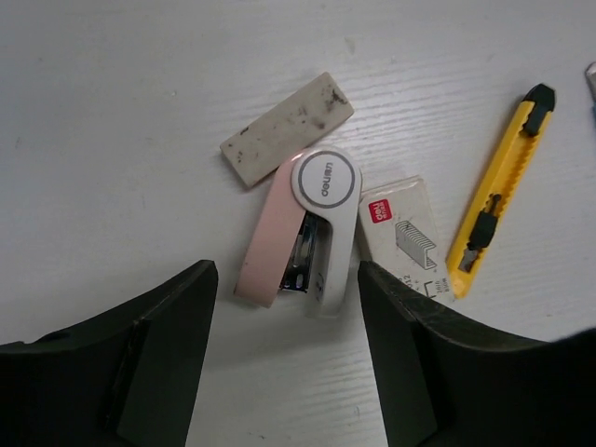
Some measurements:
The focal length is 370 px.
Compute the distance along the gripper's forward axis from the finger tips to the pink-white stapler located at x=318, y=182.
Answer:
I'd say 17 mm.
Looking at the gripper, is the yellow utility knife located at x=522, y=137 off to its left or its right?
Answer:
Right, I think.
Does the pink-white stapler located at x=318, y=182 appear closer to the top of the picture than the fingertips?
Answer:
Yep.
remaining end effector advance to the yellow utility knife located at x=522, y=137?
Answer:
54 mm from the fingertips.
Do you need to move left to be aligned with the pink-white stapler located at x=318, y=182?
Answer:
Nope.
